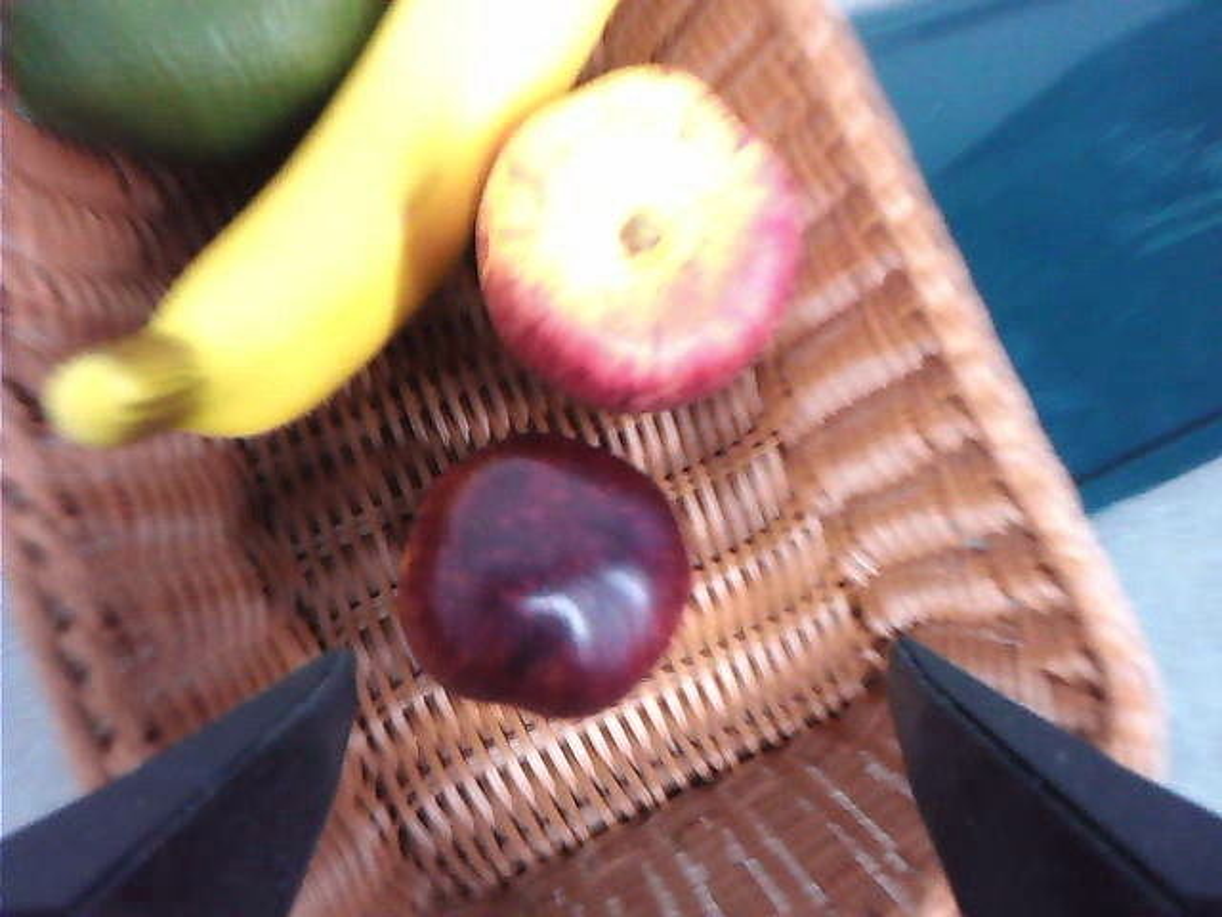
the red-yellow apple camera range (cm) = 17.0
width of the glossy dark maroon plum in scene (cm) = 5.7
